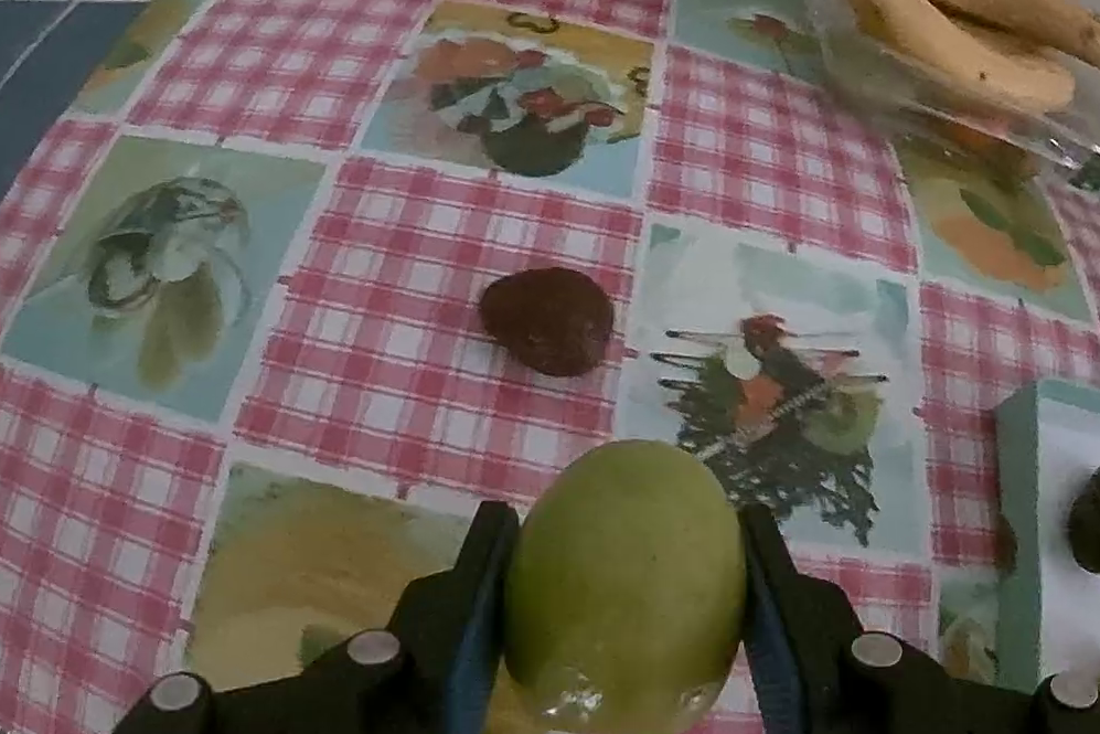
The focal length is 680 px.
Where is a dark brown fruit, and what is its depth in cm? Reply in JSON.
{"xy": [551, 319], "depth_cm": 21.3}
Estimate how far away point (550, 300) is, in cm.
21.4
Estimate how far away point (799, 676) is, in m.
0.073
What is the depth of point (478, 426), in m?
0.218
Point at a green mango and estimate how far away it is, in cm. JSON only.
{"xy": [625, 584], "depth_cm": 9.1}
